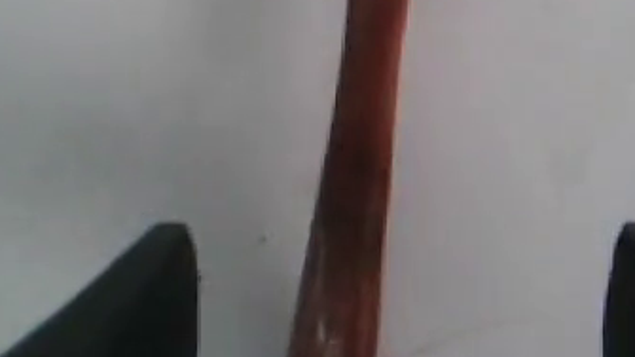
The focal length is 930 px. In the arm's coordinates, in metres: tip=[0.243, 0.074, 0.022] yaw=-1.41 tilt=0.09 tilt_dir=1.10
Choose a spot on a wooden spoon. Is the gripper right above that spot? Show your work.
Wooden spoon: pixel (376, 75)
Where the gripper would land: (417, 191)
Gap right in the image ≈ -0.006 m
Gap up in the image ≈ 0.023 m
Image right, in the arm's axes = (cos(yaw), sin(yaw)) = (cos(-1.41), sin(-1.41)) = (0.160, -0.987)
Image up, in the arm's axes = (-sin(yaw), cos(yaw)) = (0.987, 0.160)
Move = gap right × image right + gap up × image up = -0.006 × (0.160, -0.987) + 0.023 × (0.987, 0.160) = (0.022, 0.010) m
New position = tip + move = (0.243, 0.074) + (0.022, 0.010) = (0.265, 0.084) m
Length of the move = √(0.022² + 0.010²) = 0.024 m
Lined up (within 0.02 m)? 0.024 ≥ 0.02, so no
